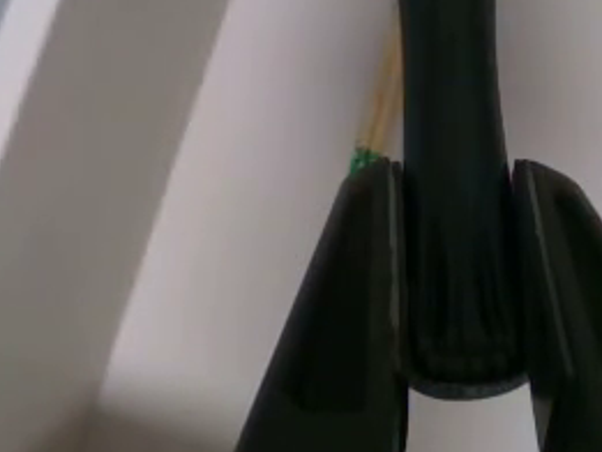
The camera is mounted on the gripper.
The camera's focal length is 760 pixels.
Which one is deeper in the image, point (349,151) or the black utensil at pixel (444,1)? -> Point (349,151)
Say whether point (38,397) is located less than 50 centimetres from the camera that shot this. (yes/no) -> Yes
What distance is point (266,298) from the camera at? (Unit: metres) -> 0.398 metres
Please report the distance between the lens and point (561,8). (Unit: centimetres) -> 38.6 centimetres
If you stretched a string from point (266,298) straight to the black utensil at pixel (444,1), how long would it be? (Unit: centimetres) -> 27.4 centimetres
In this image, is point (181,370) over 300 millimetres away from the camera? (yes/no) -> Yes
